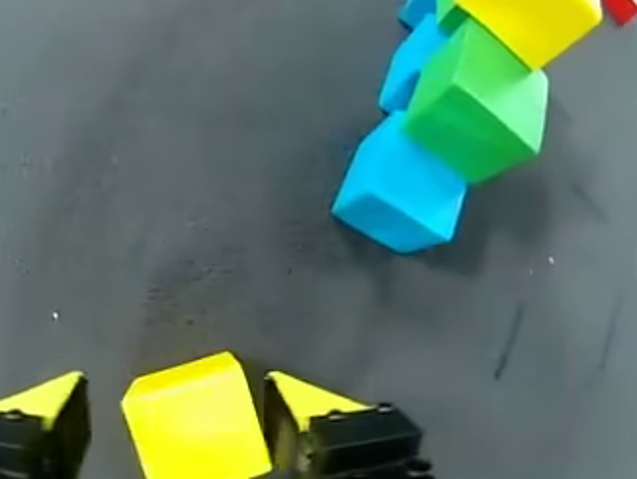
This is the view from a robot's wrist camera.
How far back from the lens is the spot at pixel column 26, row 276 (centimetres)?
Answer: 10.4 centimetres.
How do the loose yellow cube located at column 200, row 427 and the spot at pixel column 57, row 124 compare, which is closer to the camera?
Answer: The loose yellow cube located at column 200, row 427.
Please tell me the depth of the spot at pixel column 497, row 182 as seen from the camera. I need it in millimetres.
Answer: 163 millimetres.
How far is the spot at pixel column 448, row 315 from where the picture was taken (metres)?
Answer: 0.146 metres.
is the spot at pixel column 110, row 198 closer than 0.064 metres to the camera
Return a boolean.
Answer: False
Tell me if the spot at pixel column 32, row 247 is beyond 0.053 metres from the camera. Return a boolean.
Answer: True
